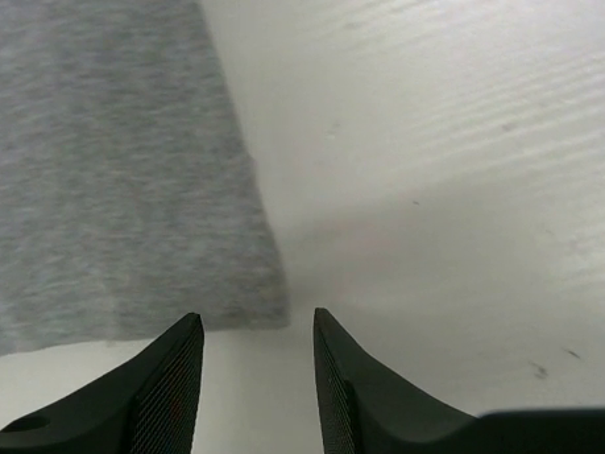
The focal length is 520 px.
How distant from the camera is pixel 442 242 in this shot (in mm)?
155

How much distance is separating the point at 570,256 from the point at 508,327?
0.088ft

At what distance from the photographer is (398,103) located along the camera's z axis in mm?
150

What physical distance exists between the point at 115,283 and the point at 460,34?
5.42 inches

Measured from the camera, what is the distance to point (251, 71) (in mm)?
157

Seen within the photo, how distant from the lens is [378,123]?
0.500ft

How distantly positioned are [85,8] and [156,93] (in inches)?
1.38

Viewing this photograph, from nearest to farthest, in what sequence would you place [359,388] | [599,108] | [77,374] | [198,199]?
[359,388] → [599,108] → [198,199] → [77,374]

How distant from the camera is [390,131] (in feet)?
0.50

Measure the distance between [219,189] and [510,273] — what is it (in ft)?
0.30

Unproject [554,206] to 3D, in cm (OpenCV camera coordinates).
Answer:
(6.9, -0.6, 14.7)

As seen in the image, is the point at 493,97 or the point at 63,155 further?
the point at 63,155

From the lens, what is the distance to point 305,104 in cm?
15.6

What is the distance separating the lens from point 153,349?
0.364ft

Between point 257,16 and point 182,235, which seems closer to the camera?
point 257,16

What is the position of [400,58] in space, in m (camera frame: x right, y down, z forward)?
(0.027, -0.046, 0.147)

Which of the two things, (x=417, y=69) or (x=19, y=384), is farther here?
(x=19, y=384)

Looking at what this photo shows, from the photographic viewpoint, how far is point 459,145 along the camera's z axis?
149 millimetres

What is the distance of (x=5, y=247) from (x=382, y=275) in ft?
0.47

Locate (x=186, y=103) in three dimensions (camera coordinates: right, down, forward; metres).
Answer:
(-0.037, -0.039, 0.164)

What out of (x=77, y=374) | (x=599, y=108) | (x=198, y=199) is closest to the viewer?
(x=599, y=108)

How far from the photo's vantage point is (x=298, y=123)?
6.19 inches

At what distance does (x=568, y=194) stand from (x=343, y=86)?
6.9 cm
